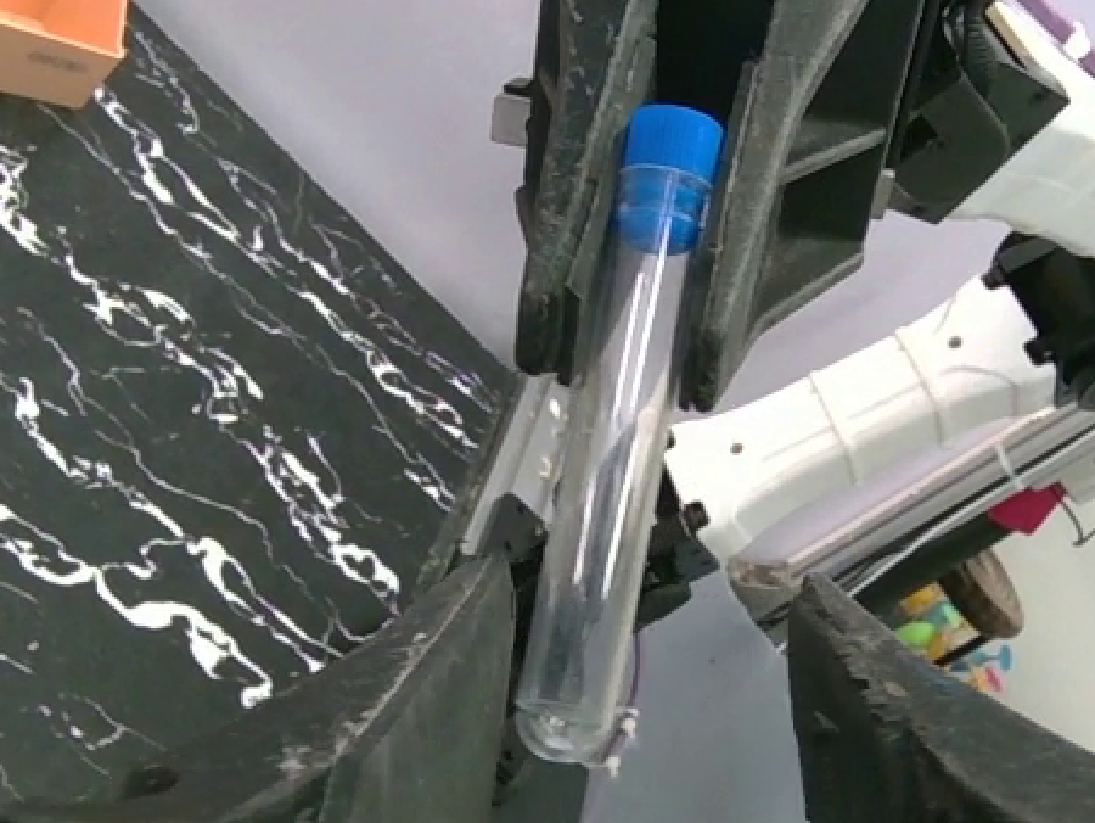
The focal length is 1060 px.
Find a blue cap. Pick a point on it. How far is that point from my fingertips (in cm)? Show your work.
Where the fingertips would meet: pixel (643, 588), depth ≈ 14.9 cm
Blue cap: pixel (672, 135), depth ≈ 13.6 cm
Forward = object depth − fingertip depth = 13.6 − 14.9 = -1.3 cm
Right of the fingertips ≈ 0.4 cm
Down from the fingertips ≈ -6.0 cm
Straight-line distance = √(forward² + right² + down²) = √((-1.3)² + 0.4² + (-6.0)²) = 6.2 cm
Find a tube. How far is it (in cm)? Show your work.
Location: (573, 678)
Edges: (559, 762), (683, 108)
Apparent span = √((683 − 559)² + (762 − 108)²) = 666 px
Physical span ≈ 8.4 cm
Distance = focal length × physical span ÷ apparent span = 1060 × 8.4 ÷ 666 = 13.4 cm
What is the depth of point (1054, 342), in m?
0.513
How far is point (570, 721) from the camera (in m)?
0.127
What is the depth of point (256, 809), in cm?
6.6
